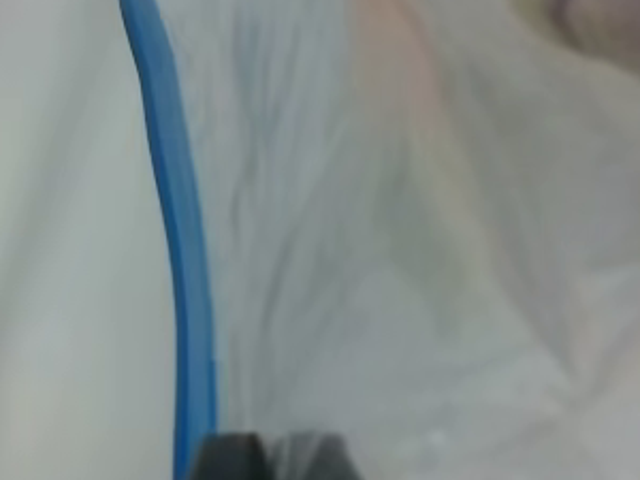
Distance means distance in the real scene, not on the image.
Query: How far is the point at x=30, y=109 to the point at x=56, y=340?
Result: 146 mm
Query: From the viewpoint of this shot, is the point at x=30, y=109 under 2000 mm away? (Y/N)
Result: Y
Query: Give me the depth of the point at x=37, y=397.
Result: 510 mm
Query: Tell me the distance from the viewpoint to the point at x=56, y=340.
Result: 509 mm
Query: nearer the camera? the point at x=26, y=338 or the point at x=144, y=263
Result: the point at x=144, y=263
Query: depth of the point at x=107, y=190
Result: 505 mm
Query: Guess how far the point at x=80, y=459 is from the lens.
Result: 463 mm
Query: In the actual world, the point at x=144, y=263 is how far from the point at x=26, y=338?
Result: 104 mm
